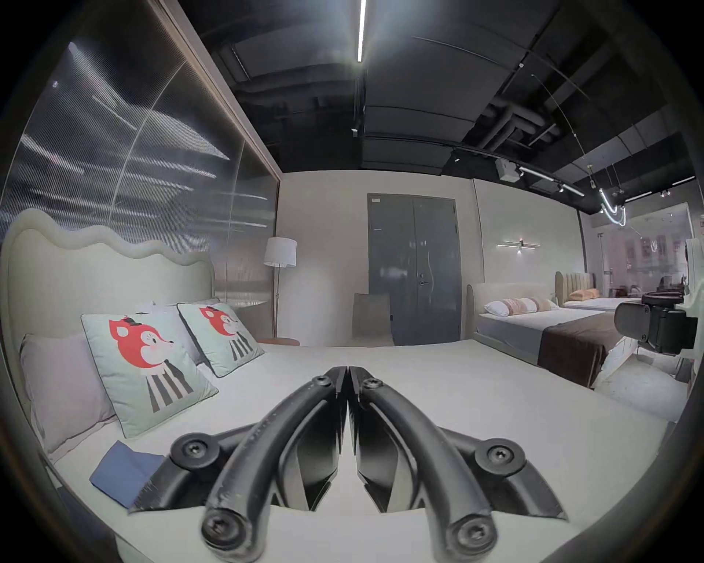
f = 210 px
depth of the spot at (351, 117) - 2.81 m
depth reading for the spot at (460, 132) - 1.94 m
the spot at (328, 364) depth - 1.02 m
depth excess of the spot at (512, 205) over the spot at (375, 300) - 0.90 m
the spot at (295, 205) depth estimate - 2.98 m
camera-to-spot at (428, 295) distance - 2.97 m
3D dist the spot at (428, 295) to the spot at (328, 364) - 2.33 m
